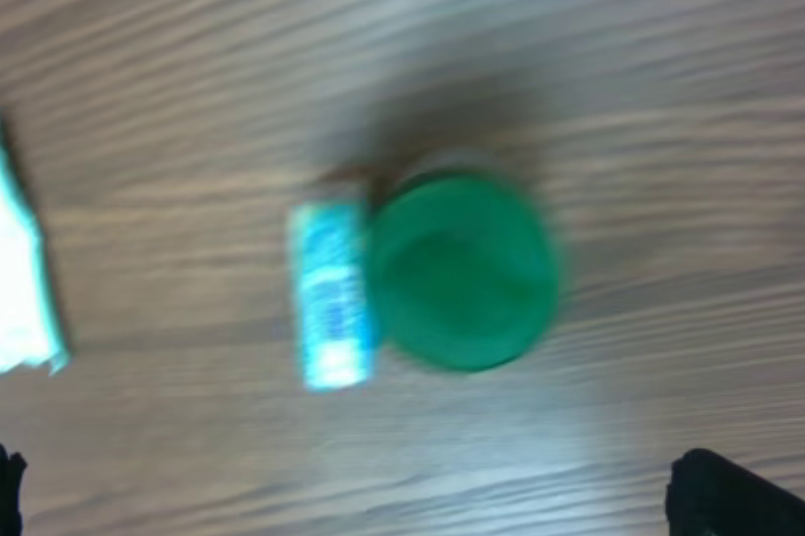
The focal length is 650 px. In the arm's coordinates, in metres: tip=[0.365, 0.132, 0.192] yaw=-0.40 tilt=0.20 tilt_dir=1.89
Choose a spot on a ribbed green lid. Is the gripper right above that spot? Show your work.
Ribbed green lid: pixel (461, 256)
Spot straight below the gripper: (411, 252)
Offset right in the picture ~ 0.016 m
Offset up in the picture ~ -0.001 m
Picture right, in the arm's axes = (cos(yaw), sin(yaw)) = (cos(-0.40), sin(-0.40)) = (0.921, -0.389)
Picture up, in the arm's axes = (-sin(yaw), cos(yaw)) = (0.389, 0.921)
Move = offset right * picture right + offset up * picture up = 0.016 * (0.921, -0.389) + (-0.001) * (0.389, 0.921) = (0.014, -0.007) m
Goal = tip + move = (0.365, 0.132) + (0.014, -0.007) = (0.379, 0.125) m
Length of the move = sqrt(0.014**2 + (-0.007)**2) = 0.016 m
Lined up (within 0.02 m)? 0.016 < 0.02, so yes
